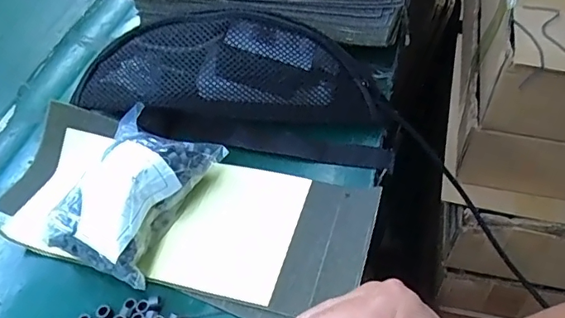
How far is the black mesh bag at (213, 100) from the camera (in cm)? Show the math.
Endpoints: (71, 100), (390, 151)
Physical size ~ 30.0 cm
Apparent size = sqrt((390 - 71)**2 + (151 - 100)**2) = 323 px
Focal length ~ 490 px
Distance = focal length * physical size / apparent size = 490 * 30.0 / 323 = 45.5 cm
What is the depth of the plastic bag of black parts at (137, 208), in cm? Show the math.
Endpoints: (142, 104), (53, 247)
Physical size ~ 14.0 cm
Apparent size = sqrt((142 - 53)**2 + (247 - 104)**2) = 168 px
Distance = focal length * physical size / apparent size = 490 * 14.0 / 168 = 40.8 cm
